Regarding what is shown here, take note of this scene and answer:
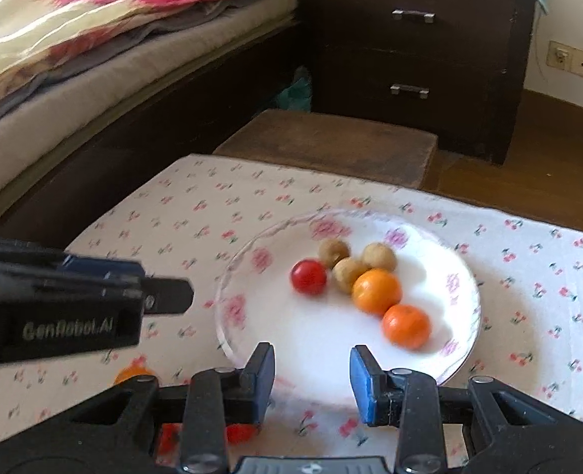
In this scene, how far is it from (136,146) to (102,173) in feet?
0.22

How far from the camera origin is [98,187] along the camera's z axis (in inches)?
16.98

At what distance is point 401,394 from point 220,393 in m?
0.05

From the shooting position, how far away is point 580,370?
0.20 meters

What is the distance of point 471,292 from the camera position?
240mm

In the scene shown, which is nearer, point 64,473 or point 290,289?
point 64,473

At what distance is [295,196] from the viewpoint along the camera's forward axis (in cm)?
40.3

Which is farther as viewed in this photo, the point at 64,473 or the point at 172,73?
the point at 172,73

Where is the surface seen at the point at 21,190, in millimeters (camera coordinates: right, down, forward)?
(-310, -60, 345)

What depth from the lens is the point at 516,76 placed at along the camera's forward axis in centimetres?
69.8

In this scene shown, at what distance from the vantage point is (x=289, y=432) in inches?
8.26

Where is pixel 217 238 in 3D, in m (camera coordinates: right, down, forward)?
(-0.072, 0.001, 0.360)

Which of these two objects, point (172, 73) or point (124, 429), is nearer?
point (124, 429)

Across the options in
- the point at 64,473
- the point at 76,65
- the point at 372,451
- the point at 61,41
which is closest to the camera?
the point at 64,473

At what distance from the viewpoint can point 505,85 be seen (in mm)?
726

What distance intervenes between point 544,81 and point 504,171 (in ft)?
1.53

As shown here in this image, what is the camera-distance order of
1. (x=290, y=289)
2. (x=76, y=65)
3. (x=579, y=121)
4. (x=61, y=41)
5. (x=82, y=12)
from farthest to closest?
(x=579, y=121), (x=82, y=12), (x=76, y=65), (x=61, y=41), (x=290, y=289)

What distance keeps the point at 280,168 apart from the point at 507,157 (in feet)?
2.52

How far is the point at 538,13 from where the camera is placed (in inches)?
32.86

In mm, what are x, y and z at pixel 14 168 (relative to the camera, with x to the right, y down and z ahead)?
(-302, -81, 321)

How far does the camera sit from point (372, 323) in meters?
0.26

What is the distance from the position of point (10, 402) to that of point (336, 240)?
0.31 metres

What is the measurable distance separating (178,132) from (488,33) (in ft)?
2.27
